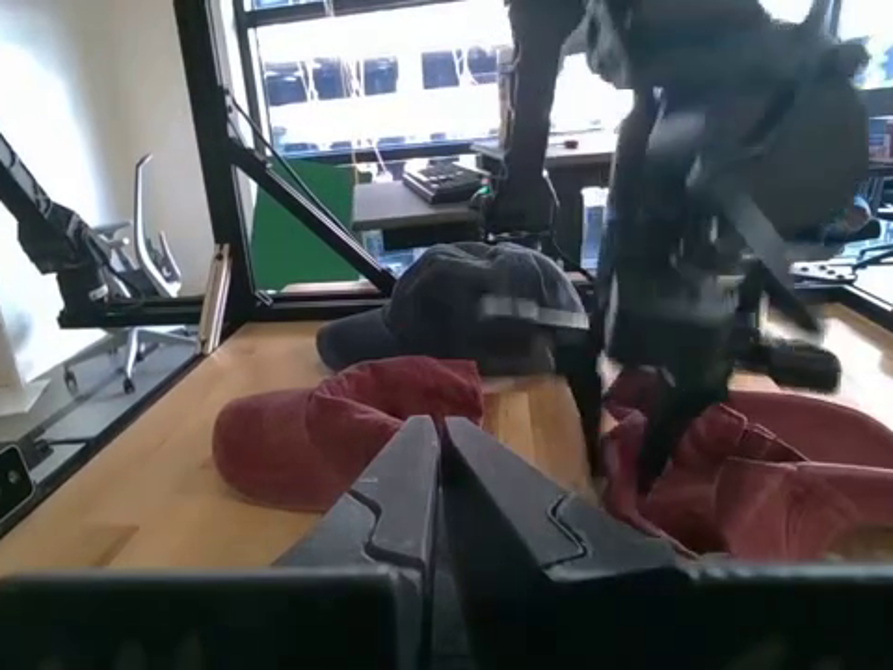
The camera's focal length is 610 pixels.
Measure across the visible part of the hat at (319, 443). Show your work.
Real span ≈ 19.8 cm
Endpoints: (219, 472), (482, 397)
Apparent span = sqrt((482 - 219)^2 + (472 - 397)^2) = 273 px
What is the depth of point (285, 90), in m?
3.479
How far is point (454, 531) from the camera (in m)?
0.093
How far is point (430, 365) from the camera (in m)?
0.464
